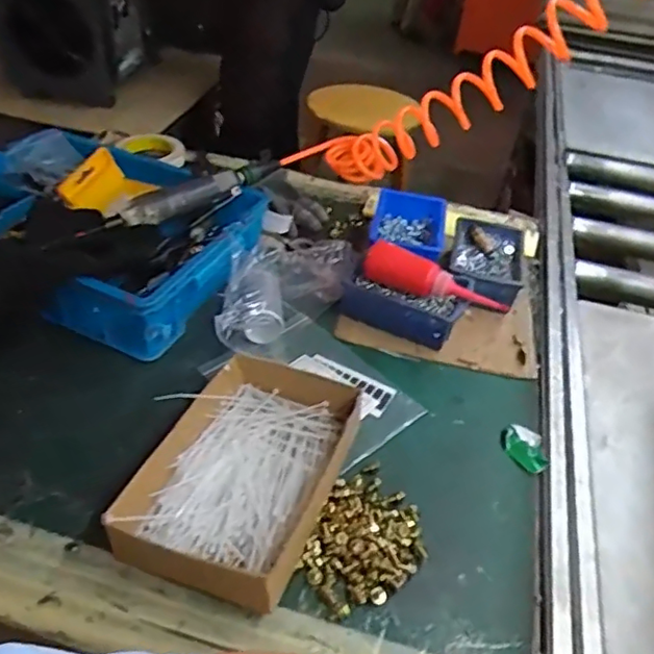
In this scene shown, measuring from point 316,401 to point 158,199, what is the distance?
1.081 feet

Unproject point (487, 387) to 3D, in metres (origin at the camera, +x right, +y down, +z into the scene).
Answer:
(0.178, 0.067, 0.672)

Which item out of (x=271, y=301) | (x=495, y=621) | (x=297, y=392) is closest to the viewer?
(x=495, y=621)

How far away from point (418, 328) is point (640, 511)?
11.44 inches

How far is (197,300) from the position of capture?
69.2 centimetres

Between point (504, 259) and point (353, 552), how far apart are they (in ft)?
1.563

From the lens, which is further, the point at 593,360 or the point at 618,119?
the point at 618,119

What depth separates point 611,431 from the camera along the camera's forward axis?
66.3cm

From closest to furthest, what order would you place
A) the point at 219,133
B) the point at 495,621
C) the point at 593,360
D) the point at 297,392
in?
the point at 495,621, the point at 297,392, the point at 593,360, the point at 219,133

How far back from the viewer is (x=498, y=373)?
0.700 meters

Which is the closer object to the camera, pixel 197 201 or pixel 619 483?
pixel 619 483

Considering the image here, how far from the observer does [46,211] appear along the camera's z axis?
29.45 inches

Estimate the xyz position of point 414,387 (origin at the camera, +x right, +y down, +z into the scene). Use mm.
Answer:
(98, 68, 674)

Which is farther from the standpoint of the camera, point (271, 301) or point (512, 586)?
point (271, 301)

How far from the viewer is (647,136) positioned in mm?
1378

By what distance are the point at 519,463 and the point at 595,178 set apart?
92.5 centimetres

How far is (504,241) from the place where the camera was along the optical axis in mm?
837

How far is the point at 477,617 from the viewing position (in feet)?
1.557

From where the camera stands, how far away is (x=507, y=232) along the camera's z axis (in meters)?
0.854

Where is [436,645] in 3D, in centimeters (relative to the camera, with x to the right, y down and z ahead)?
(8.2, 23.9, 45.6)

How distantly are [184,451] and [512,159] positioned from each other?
184.6cm

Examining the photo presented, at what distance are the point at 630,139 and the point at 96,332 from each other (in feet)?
4.109

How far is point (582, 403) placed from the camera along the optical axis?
696mm
